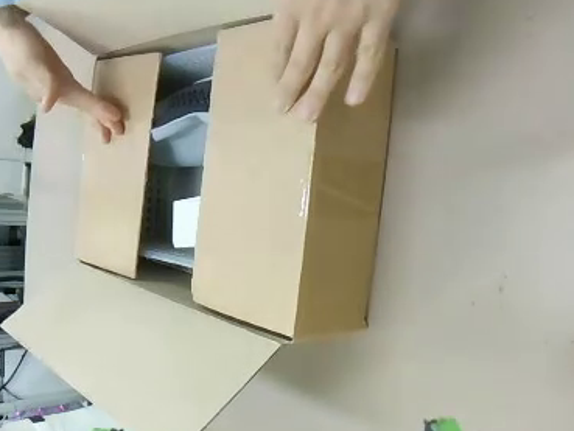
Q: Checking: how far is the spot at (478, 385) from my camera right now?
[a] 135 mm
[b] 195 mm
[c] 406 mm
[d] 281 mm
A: c
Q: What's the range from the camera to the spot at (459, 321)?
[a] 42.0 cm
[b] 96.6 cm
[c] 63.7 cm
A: a
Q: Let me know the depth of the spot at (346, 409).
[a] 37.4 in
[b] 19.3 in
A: b
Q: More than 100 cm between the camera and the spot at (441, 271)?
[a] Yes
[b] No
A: b
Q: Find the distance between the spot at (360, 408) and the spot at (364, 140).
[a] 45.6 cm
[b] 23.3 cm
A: b
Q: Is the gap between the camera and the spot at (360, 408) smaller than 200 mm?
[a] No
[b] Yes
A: a
